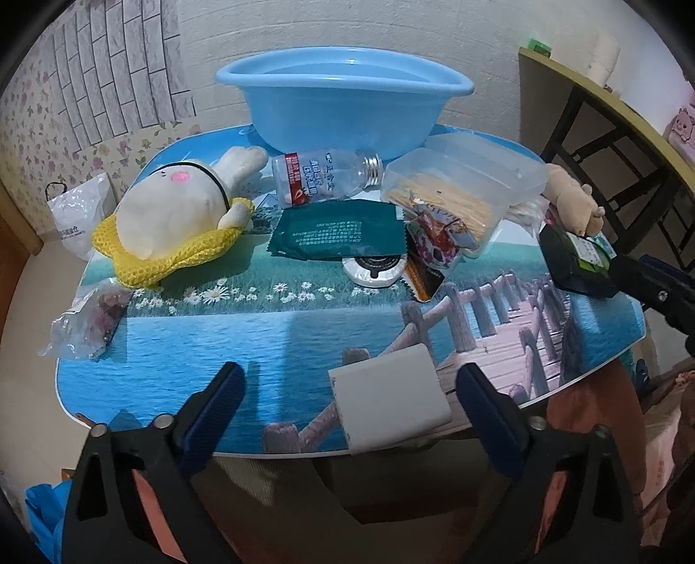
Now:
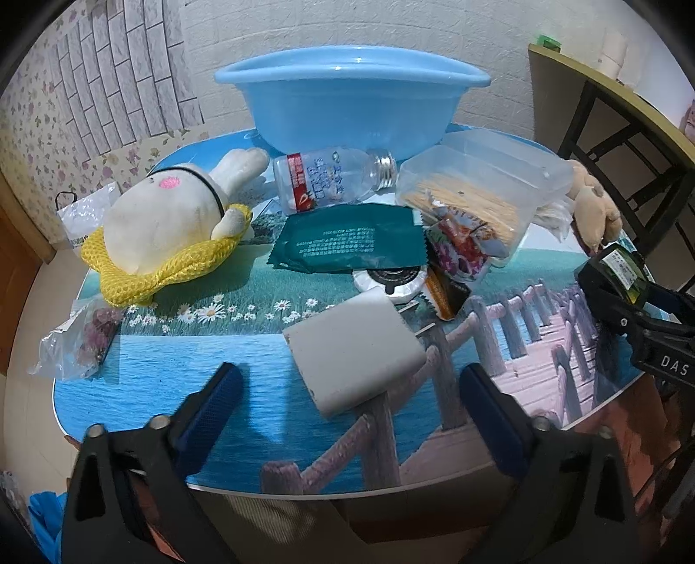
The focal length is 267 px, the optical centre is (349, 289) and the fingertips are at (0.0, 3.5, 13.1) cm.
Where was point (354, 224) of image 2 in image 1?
[344, 218]
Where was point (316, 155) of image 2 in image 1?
[311, 156]
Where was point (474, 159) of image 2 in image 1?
[454, 160]
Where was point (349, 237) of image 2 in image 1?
[339, 229]
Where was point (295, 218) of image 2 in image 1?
[291, 211]
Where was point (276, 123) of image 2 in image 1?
[273, 123]
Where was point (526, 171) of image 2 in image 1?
[501, 172]
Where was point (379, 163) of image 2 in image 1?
[367, 163]
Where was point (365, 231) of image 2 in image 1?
[353, 224]
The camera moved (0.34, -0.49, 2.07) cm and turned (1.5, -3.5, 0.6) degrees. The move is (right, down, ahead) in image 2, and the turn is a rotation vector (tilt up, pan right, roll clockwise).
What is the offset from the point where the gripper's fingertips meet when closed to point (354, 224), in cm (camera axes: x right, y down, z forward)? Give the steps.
Same point in image 1: (344, 218)
Lens distortion: small
With the camera's turn undone = (344, 218) rotated by (-1.5, 3.5, -0.6) degrees = (360, 225)
Disparity in x = 360 - 354 = 6 px, too small to triangulate
Depth ≈ 14.1 cm
Right of the camera = (x - centre x) · depth / focal length = (354 - 349) · 14.1 / 267 = 0.3 cm
Down from the camera = (y - centre y) · depth / focal length = (224 - 289) · 14.1 / 267 = -3.4 cm
Offset = (right, down, depth) - fingertips = (0.3, -3.4, 14.1) - (0.0, 3.5, 13.1) = (0.3, -6.9, 1.0) cm
Between the fingers? no
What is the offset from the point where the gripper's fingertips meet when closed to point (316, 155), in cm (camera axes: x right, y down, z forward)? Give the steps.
Same point in image 1: (311, 156)
Lens distortion: too large to triangulate
Depth ≈ 14.9 cm
Right of the camera ≈ -2.0 cm
Down from the camera ≈ -8.3 cm
Offset = (right, down, depth) - fingertips = (-2.0, -8.3, 14.9) - (0.0, 3.5, 13.1) = (-2.0, -11.8, 1.8) cm
Between the fingers? no
